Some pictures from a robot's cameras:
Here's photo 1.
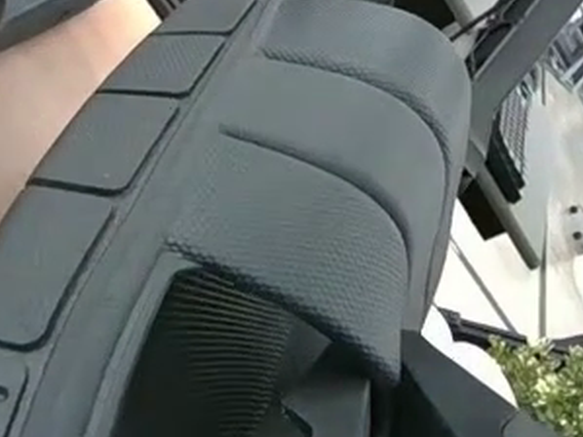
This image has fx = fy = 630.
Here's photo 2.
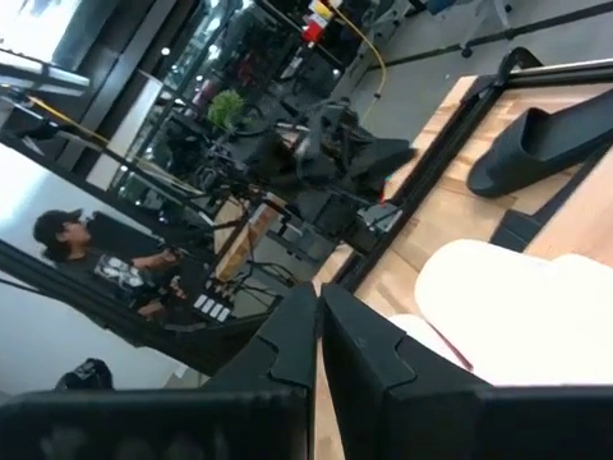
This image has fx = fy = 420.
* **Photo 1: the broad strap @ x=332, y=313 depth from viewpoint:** 3.3 in
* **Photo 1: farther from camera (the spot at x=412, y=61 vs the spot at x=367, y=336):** The spot at x=412, y=61
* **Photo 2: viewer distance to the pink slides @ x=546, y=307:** 9.2 in
